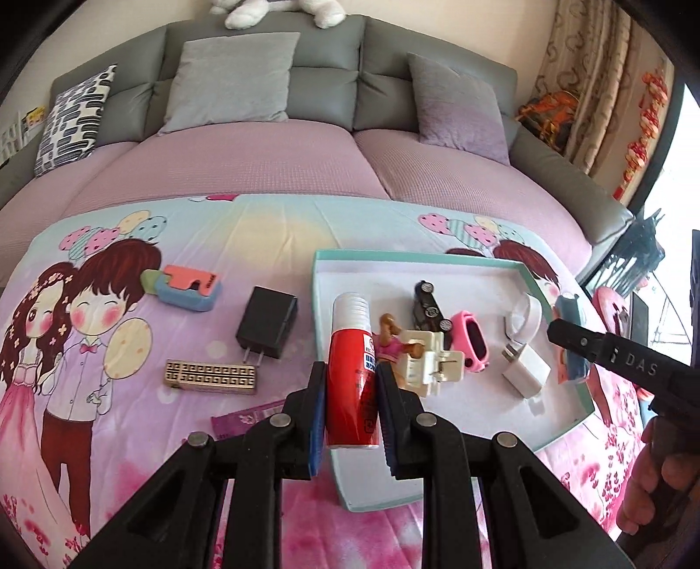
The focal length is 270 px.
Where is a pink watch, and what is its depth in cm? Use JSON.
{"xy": [463, 331], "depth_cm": 22.0}
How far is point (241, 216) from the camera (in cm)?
32.8
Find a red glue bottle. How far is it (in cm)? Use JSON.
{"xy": [351, 396], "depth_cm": 10.0}
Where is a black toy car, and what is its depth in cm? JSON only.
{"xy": [428, 318], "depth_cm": 23.6}
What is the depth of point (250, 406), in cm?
19.1
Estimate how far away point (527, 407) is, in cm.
21.8
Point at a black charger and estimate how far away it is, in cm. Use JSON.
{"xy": [271, 310], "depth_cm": 22.0}
